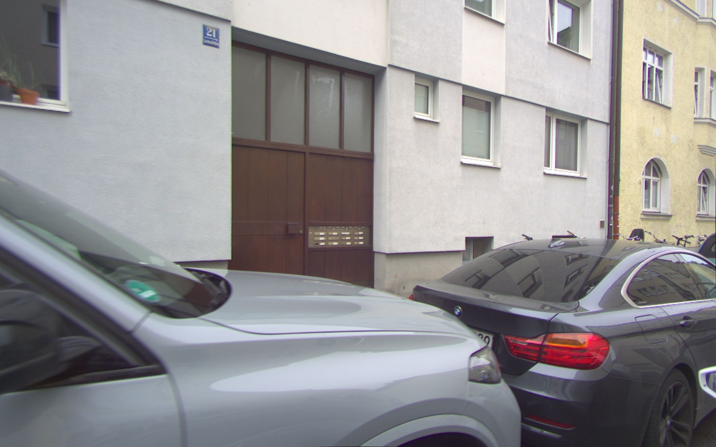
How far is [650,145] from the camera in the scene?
11.1 meters

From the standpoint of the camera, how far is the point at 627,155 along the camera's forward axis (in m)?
10.4

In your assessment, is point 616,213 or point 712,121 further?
point 712,121

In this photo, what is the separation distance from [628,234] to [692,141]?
18.8 ft

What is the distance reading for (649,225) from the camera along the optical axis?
438 inches

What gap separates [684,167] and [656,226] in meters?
2.76

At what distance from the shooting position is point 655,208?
11725 mm

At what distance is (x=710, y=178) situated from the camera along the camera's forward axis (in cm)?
1349

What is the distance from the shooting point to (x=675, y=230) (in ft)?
39.6

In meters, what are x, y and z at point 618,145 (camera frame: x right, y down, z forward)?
(7.09, -2.14, 10.11)

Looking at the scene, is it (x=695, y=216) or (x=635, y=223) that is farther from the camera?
(x=695, y=216)

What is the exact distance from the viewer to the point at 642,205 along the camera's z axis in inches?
450

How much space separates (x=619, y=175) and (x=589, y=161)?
5.65 ft

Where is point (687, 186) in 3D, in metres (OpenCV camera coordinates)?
(11.12, -1.30, 12.48)

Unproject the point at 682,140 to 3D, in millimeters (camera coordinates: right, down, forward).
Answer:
(10646, -2719, 12157)

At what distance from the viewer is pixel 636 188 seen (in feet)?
35.2

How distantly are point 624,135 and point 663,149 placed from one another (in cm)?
238

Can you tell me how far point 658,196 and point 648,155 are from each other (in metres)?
1.40

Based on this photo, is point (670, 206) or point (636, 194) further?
point (670, 206)

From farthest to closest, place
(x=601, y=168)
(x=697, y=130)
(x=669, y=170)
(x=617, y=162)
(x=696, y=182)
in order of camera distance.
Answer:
(x=696, y=182)
(x=697, y=130)
(x=669, y=170)
(x=617, y=162)
(x=601, y=168)

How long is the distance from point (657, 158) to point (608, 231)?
3.72 m

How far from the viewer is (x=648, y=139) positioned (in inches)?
434

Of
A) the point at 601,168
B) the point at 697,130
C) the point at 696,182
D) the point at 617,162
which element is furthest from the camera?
the point at 696,182
